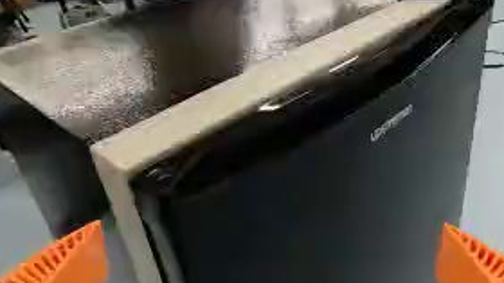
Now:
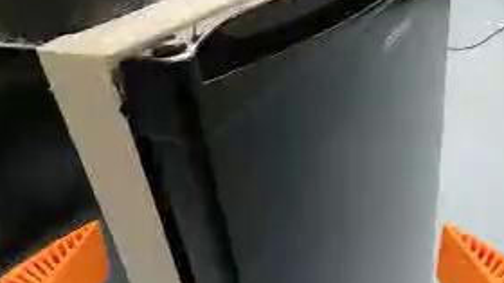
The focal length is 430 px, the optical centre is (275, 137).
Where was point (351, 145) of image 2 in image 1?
[328, 219]
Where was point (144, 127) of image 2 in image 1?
[146, 217]
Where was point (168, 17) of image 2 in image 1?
[179, 129]
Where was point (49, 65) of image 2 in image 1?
[96, 159]
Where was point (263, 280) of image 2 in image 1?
out of view
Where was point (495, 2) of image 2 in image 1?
out of view
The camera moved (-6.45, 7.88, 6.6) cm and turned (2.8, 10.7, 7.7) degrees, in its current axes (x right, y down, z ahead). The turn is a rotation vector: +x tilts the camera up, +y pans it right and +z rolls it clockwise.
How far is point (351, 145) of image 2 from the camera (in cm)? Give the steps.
In image 1: (328, 219)
Lens distortion: small
With the camera's turn undone = (328, 219) rotated by (-2.8, -10.7, -7.7) degrees = (260, 238)
Disparity in y = 238 − 145 = 93 px
Pixels from centre = 238 − 137 = 101 px
Depth = (focal length × move down − pixels from centre × move ahead) / disparity = (430 × 7.88 − 101 × 6.6) / 93 = (3388.4 − 666.6) / 93 = 2721.8 / 93 = 29.3 cm
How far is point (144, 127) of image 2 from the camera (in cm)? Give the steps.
In image 1: (146, 217)
Lens distortion: small
With the camera's turn undone = (146, 217) rotated by (-2.8, -10.7, -7.7) degrees = (65, 270)
Disparity in y = 270 − 127 = 143 px
Pixels from centre = 270 − 137 = 133 px
Depth = (focal length × move down − pixels from centre × move ahead) / disparity = (430 × 7.88 − 133 × 6.6) / 143 = (3388.4 − 877.8) / 143 = 2510.6 / 143 = 17.6 cm
